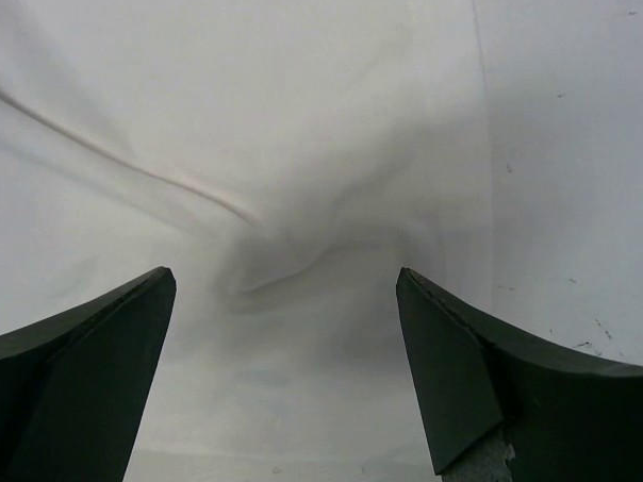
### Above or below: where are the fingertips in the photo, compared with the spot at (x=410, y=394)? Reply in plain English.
In the photo, the fingertips are above the spot at (x=410, y=394).

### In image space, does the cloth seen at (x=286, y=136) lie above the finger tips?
Yes.

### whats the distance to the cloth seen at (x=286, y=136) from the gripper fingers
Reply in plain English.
Distance is 71 mm.

